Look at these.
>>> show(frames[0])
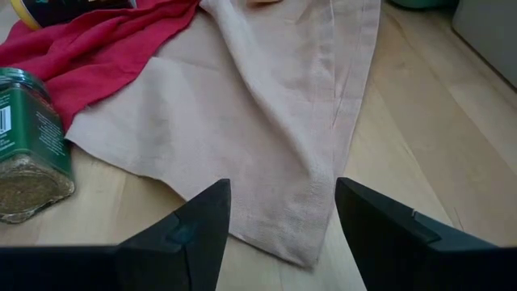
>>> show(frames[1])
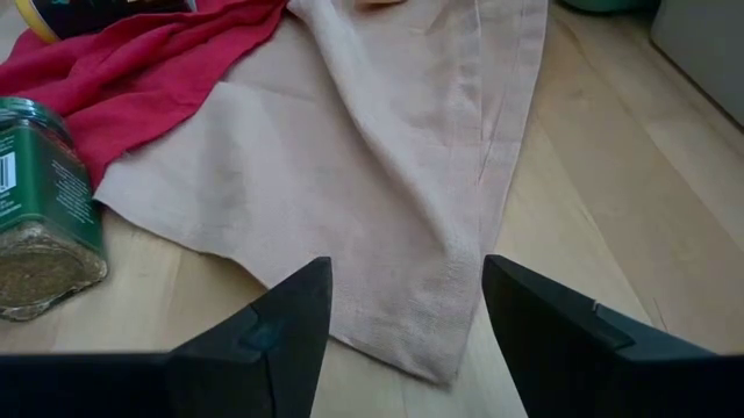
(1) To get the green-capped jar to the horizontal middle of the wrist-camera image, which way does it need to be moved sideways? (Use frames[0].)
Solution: right
